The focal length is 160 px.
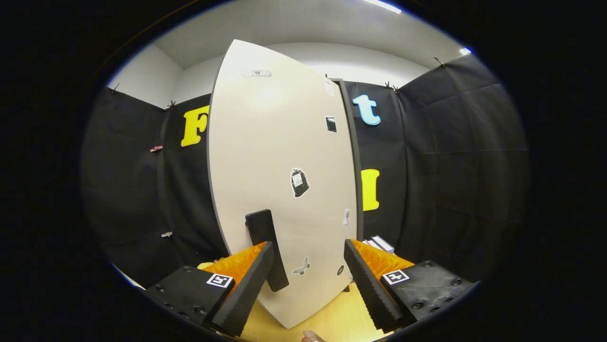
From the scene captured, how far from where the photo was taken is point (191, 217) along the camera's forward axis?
0.728 metres

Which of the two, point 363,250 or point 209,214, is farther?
point 209,214

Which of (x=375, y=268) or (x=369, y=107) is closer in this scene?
(x=375, y=268)

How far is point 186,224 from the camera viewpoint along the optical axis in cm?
71.1

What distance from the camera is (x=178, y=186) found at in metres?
0.707

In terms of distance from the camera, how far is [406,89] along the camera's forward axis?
774 mm

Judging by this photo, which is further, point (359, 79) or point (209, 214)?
point (359, 79)

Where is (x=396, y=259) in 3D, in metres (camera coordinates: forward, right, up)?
(0.090, 0.069, -0.073)

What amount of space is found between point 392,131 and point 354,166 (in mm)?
766

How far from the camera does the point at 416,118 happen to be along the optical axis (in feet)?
2.566

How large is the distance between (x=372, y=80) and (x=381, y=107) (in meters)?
0.296

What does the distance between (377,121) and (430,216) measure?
31.40 inches

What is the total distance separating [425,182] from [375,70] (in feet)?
3.556

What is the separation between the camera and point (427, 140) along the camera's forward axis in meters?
0.725

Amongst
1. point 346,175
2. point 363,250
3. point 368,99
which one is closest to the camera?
point 363,250

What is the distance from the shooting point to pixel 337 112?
0.348 meters

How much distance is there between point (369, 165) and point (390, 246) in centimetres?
58.4

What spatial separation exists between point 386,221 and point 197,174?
49.79 inches

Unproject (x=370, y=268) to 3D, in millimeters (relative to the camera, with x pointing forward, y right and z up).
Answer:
(86, 45, -75)

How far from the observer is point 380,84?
904 mm

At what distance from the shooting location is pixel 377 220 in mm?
950

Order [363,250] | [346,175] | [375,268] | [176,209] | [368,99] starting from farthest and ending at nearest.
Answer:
[368,99]
[176,209]
[346,175]
[363,250]
[375,268]

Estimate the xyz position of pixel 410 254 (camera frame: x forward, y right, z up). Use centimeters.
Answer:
(83.7, 78.1, -67.1)
